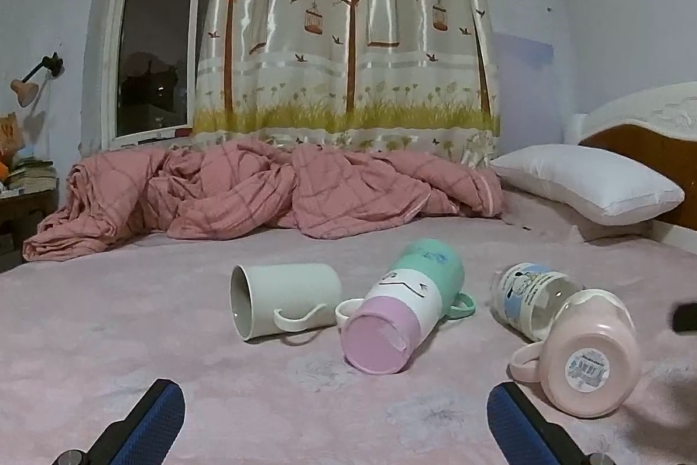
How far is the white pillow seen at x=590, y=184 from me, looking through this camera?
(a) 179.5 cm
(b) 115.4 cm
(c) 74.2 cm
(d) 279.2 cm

c

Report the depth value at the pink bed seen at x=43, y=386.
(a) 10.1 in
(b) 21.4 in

a

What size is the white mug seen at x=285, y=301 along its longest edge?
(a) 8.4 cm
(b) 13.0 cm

b

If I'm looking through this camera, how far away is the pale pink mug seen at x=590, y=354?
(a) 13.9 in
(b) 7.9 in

b

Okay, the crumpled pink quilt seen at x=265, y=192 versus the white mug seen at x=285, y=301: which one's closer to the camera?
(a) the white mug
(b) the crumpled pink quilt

a

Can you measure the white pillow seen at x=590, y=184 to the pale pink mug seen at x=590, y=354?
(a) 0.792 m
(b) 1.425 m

a

